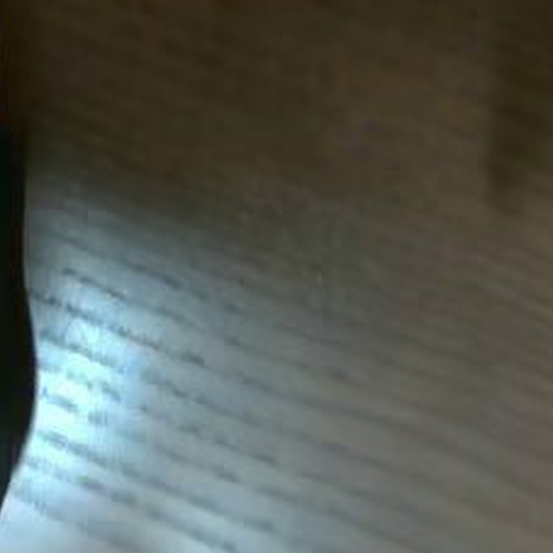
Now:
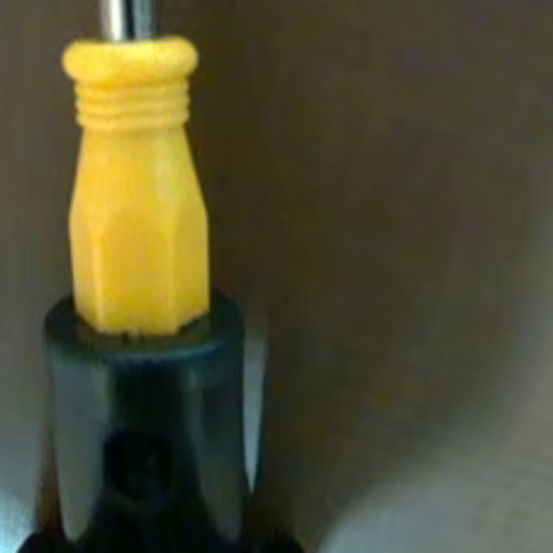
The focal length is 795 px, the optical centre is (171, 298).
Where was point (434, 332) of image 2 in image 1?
[258, 166]
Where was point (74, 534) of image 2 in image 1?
on the gripper
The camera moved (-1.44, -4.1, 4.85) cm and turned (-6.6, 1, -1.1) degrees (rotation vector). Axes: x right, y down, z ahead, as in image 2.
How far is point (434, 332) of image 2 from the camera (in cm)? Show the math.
Same point in image 1: (258, 166)
Lens distortion: small
Corrected for the turn = (258, 166) rotated by (6.6, -1, 1.1) degrees = (250, 72)
Parallax in y = 72 − 332 = -260 px
Pixels from centre = 72 − 298 = -226 px
Depth = (focal length × move down − pixels from centre × move ahead) ÷ parallax = (795 × (-4.1) − (-226) × 4.85) ÷ (-260) = (-3259.5 − (-1096.1)) ÷ (-260) = -2163.4 ÷ (-260) = 8.3 cm
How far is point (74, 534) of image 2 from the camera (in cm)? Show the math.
Same point in image 1: it moves with the camera, so can't triangulate
Estimated depth ≈ 7.8 cm
